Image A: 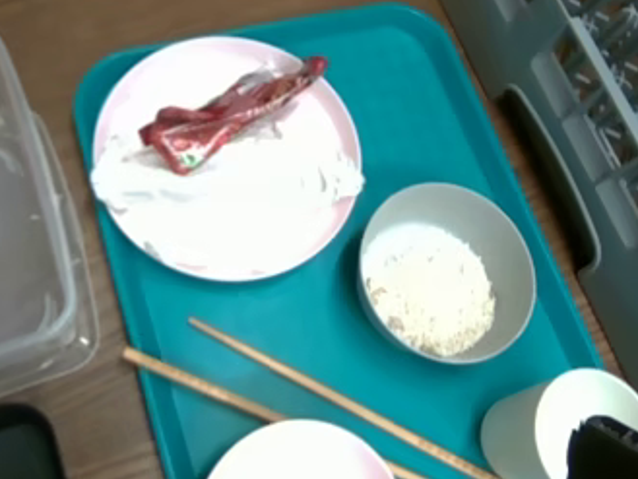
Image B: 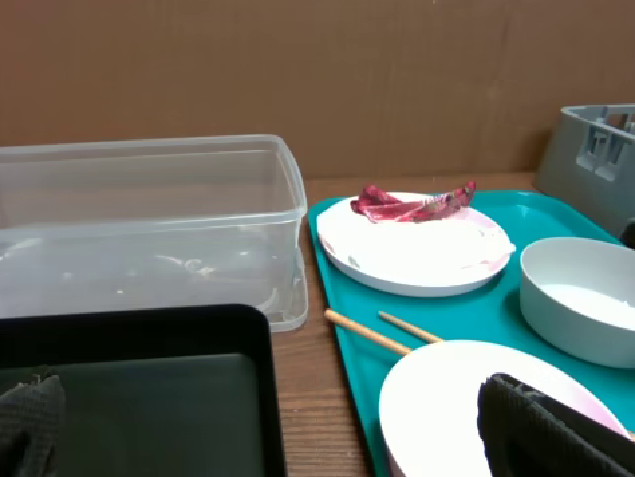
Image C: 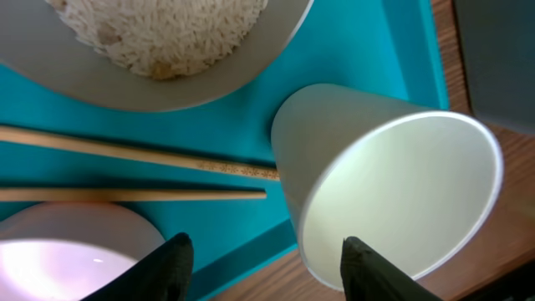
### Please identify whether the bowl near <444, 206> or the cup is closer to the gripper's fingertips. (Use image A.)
the cup

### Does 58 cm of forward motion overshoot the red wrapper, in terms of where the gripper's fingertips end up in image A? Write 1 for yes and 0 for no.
1

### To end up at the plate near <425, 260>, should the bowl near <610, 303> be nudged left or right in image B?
left

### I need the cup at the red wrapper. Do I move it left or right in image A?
left

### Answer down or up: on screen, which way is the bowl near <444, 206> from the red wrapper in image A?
down

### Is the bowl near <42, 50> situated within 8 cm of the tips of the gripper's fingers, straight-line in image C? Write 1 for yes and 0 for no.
0

